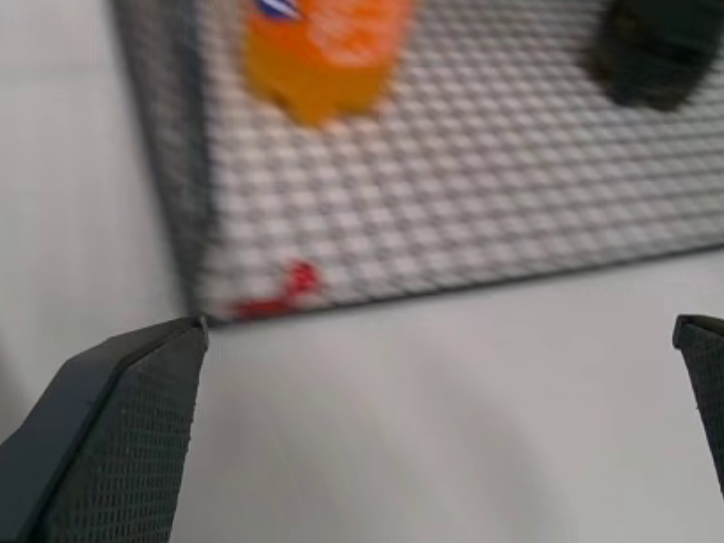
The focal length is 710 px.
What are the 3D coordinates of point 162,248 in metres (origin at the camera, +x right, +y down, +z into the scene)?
(-0.062, -0.007, 0.220)

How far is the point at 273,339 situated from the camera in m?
0.20

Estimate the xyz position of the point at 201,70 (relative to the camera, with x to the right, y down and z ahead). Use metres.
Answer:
(-0.032, -0.040, 0.141)

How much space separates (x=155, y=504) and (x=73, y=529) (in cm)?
2.0

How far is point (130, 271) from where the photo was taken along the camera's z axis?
213 millimetres

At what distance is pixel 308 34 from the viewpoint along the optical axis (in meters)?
0.24

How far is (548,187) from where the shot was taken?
0.911 feet

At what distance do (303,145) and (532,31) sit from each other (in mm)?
162

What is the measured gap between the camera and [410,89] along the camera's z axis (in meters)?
0.30

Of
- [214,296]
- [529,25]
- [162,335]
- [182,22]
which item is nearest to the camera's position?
[162,335]

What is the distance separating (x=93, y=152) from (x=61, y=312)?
0.07 meters

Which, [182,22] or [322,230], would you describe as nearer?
[182,22]

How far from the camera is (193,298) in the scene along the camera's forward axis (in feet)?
0.69

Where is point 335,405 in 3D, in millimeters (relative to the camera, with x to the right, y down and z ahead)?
(-7, 37, 195)

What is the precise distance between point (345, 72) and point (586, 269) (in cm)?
11.3

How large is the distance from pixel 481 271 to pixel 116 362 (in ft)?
0.58

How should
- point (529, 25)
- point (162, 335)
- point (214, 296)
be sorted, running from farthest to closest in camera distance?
point (529, 25) > point (214, 296) > point (162, 335)

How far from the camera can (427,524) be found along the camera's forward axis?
0.18 meters

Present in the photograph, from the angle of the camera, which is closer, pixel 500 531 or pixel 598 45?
pixel 500 531

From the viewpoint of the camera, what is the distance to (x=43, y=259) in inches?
8.28

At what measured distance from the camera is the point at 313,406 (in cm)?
19.3

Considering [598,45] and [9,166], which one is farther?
[598,45]

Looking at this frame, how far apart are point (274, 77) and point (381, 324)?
10.8 centimetres
